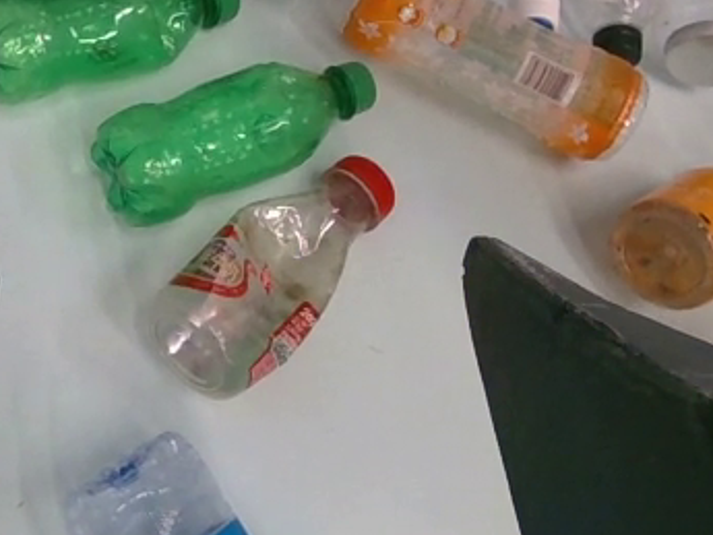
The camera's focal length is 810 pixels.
[request] Hey, is the small orange-filled bottle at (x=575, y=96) at most 20 centimetres away from the gripper's fingertips if you measure in a straight line?
[reply] No.
[request] Keeping the small orange-filled bottle where it is, which way must the red cap at (x=364, y=172) be moved to reach it, right or left?
[reply] Right.
[request] Does a 30 centimetres forward stroke of the gripper carry the fingertips past the red cap at (x=364, y=172)?
[reply] Yes.
